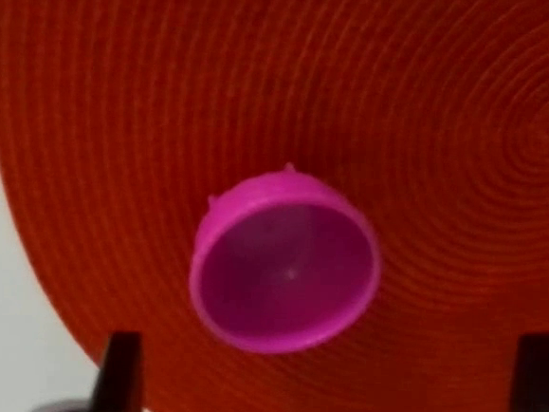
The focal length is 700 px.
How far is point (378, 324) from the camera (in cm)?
27.2
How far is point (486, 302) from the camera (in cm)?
27.2
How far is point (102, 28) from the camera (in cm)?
19.7
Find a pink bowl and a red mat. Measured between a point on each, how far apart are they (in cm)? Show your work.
Pink bowl: at (284, 262), depth ≈ 23.5 cm
Red mat: at (540, 221), depth ≈ 25.3 cm
Gap across the image ≈ 9.6 cm
Depth gap = 25.3 - 23.5 = 1.8 cm
Distance = √(gap across the image² + depth gap²) = √(9.6² + 1.8²) = 9.8 cm
